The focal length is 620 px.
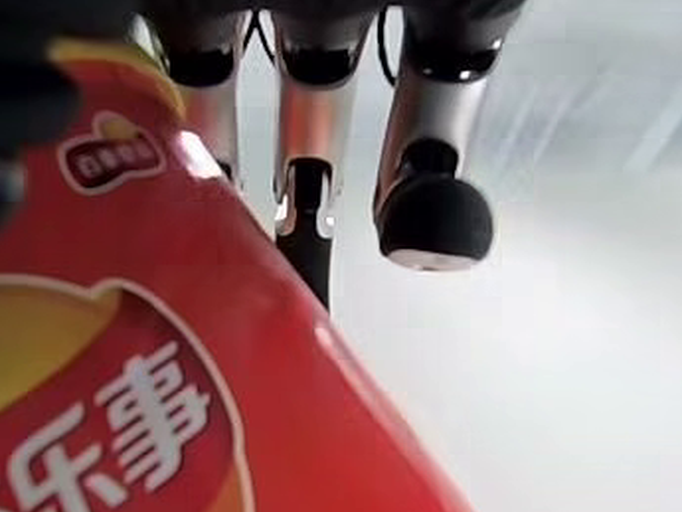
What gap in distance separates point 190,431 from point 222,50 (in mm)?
89

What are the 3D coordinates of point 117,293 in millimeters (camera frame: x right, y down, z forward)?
(-27, 4, 73)

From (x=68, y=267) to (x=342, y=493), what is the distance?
0.139 ft

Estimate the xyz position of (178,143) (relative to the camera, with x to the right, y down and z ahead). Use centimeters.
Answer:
(-2.3, -1.6, 8.8)

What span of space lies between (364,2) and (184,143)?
0.099 ft

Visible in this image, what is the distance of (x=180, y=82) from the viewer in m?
0.128

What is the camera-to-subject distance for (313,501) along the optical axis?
0.224 feet

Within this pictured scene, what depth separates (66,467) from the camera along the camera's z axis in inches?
2.61

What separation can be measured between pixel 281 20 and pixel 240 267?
6.7cm

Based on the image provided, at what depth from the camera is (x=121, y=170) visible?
8.0 centimetres

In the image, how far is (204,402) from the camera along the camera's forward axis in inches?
2.77

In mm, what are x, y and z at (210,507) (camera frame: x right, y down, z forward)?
(-14, 28, 66)

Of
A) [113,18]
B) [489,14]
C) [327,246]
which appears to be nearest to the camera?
[113,18]

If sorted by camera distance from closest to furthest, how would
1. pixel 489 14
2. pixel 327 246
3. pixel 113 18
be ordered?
pixel 113 18 < pixel 489 14 < pixel 327 246

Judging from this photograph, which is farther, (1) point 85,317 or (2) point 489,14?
(2) point 489,14

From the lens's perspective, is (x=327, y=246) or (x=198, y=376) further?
(x=327, y=246)

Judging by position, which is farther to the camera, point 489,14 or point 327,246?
point 327,246

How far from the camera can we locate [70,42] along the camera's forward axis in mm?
82

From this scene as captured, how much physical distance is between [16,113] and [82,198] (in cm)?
2.7

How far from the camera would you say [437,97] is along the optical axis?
0.127 metres

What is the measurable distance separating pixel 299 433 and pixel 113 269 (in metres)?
0.030

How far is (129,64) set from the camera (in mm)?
89

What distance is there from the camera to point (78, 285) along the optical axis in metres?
0.073
